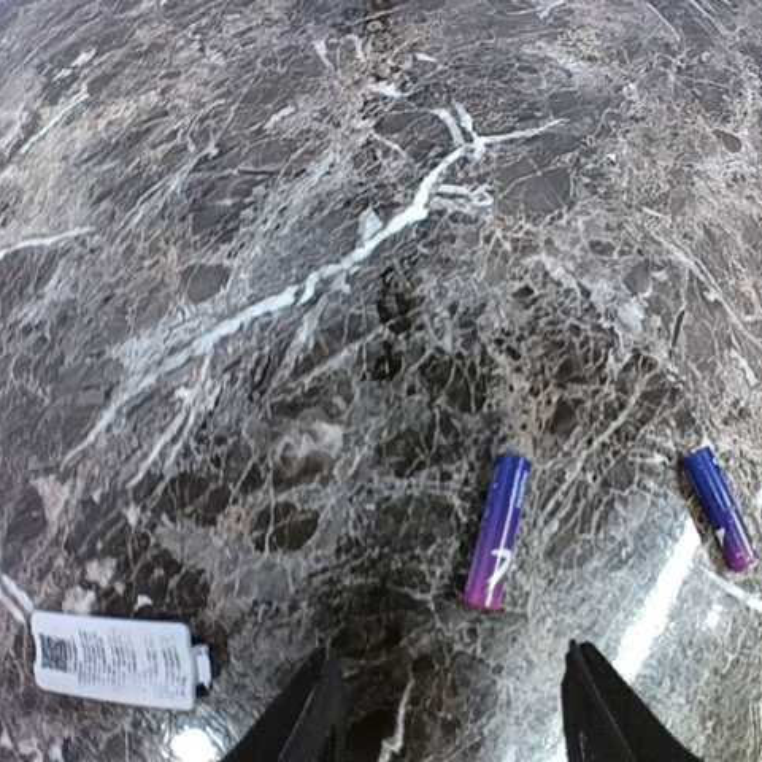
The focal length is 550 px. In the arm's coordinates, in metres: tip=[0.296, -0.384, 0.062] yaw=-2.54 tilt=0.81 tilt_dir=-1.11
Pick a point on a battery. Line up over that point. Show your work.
Battery: at (504, 511)
Spot straight below the gripper: (428, 648)
Gap right in the picture ~ 0.020 m
Gap up in the picture ~ 0.037 m
Picture right, in the arm's axes = (cos(yaw), sin(yaw)) = (cos(-2.54), sin(-2.54)) = (-0.824, -0.566)
Picture up, in the arm's axes = (-sin(yaw), cos(yaw)) = (0.566, -0.824)
Move = gap right * picture right + gap up * picture up = 0.020 * (-0.824, -0.566) + 0.037 * (0.566, -0.824) = (0.004, -0.042) m
Target = tip + move = (0.296, -0.384) + (0.004, -0.042) = (0.300, -0.426) m
Distance to move = sqrt(0.004**2 + (-0.042)**2) = 0.042 m
Lined up to begin with (within 0.02 m)? 0.042 >= 0.02, so no
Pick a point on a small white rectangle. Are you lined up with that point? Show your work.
Small white rectangle: at (135, 662)
Spot straight below the gripper: (428, 648)
Gap right in the picture ~ -0.081 m
Gap up in the picture ~ -0.010 m
Picture right, in the arm's axes = (cos(yaw), sin(yaw)) = (cos(-2.54), sin(-2.54)) = (-0.824, -0.566)
Picture up, in the arm's axes = (-sin(yaw), cos(yaw)) = (0.566, -0.824)
Move = gap right * picture right + gap up * picture up = -0.081 * (-0.824, -0.566) + (-0.010) * (0.566, -0.824) = (0.061, 0.054) m
Target = tip + move = (0.296, -0.384) + (0.061, 0.054) = (0.357, -0.330) m
Distance to move = sqrt(0.061**2 + 0.054**2) = 0.081 m
Lined up (within 0.02 m)? 0.081 >= 0.02, so no
